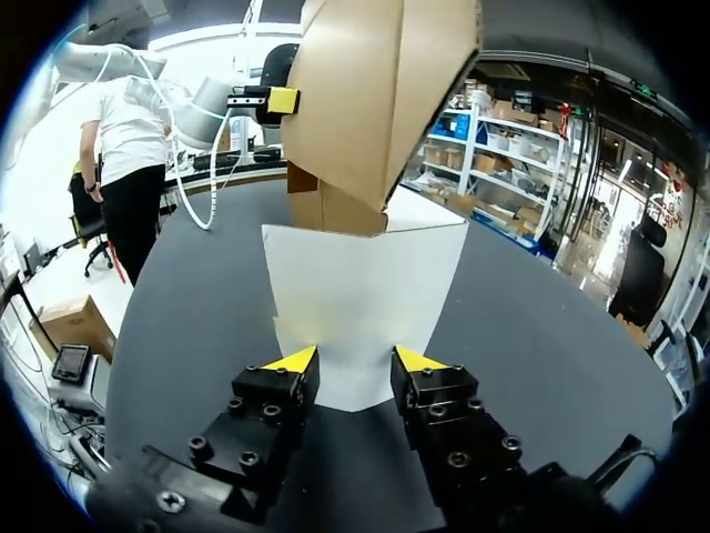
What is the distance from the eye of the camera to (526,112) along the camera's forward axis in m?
1.486

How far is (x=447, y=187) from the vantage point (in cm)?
275.0

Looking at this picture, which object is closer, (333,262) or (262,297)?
(333,262)

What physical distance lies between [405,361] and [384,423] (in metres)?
0.078

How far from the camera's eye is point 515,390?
0.498 ft

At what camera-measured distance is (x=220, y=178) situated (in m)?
1.084

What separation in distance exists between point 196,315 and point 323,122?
0.213 meters

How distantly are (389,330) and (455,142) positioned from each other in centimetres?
326.5

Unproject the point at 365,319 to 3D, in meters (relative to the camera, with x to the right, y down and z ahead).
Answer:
(0.003, 0.021, 0.095)

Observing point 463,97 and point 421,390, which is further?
point 463,97

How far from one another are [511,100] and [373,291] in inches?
113.29

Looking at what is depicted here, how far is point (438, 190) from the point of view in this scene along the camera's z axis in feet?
8.819

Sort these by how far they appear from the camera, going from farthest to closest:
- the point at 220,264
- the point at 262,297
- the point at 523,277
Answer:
1. the point at 523,277
2. the point at 220,264
3. the point at 262,297

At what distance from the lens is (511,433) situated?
0.383 ft

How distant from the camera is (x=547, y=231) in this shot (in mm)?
1846

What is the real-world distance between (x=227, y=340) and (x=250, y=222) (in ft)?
0.913

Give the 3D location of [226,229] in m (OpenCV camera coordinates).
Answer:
(-0.236, -0.068, 0.372)

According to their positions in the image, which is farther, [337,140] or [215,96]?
[215,96]

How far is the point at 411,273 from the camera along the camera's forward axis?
0.282 ft

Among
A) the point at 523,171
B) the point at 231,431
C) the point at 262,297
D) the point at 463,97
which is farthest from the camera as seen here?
the point at 463,97

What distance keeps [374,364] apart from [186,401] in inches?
5.81

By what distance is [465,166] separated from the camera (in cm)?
249.7

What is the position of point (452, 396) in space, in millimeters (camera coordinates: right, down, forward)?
(34, 47, 71)
